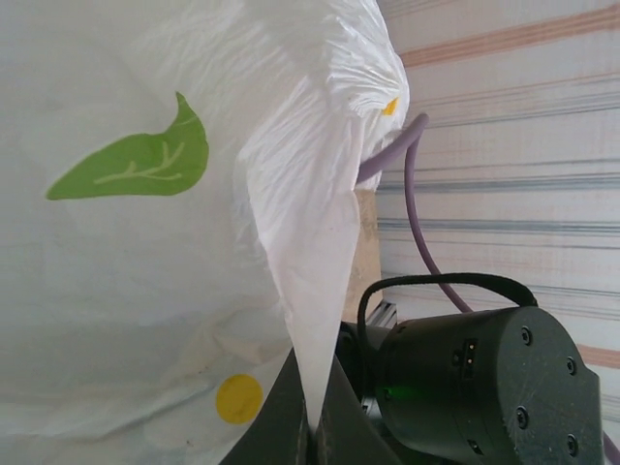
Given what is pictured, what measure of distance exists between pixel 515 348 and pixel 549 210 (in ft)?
1.866

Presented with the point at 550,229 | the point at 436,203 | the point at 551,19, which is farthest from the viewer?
the point at 436,203

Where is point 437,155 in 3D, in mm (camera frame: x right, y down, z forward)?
(234, -133, 670)

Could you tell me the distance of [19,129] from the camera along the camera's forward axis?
0.208 metres

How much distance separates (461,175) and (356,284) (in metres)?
0.267

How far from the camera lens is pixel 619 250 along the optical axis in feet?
1.876

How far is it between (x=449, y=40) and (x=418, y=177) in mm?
231

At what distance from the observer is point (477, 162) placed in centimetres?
64.0

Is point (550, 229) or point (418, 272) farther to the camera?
point (418, 272)

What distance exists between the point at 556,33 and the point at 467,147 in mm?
196

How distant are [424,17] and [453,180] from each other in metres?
0.276

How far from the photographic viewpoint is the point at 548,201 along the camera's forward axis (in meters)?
0.602

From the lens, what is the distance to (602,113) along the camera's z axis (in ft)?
1.762

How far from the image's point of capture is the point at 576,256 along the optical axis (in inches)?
23.73

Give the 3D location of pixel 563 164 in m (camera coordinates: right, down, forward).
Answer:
(0.398, -0.102, 0.578)

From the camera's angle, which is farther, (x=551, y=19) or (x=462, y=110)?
(x=462, y=110)

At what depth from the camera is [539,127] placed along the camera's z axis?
581mm

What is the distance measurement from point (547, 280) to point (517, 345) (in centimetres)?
59.8

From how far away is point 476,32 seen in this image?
0.587 m

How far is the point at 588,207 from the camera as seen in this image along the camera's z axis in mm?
576

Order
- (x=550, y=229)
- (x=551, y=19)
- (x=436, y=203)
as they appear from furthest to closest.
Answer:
(x=436, y=203)
(x=550, y=229)
(x=551, y=19)

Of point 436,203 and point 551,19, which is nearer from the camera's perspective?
point 551,19

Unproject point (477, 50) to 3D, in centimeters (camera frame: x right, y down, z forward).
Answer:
(27.2, -28.4, 59.4)
